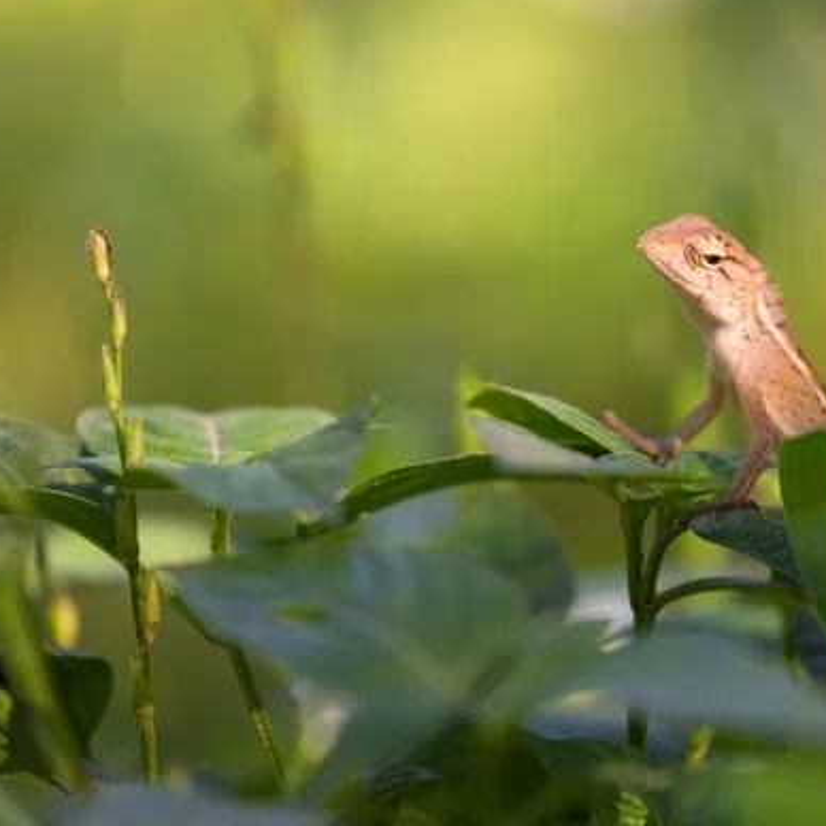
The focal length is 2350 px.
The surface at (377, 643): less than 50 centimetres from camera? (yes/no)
yes

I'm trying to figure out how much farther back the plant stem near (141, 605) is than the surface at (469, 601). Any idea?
~5.1 centimetres

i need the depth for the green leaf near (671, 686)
~28.0 centimetres

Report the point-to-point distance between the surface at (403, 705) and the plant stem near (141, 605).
~7.4 centimetres

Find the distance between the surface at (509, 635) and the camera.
~29.4 centimetres

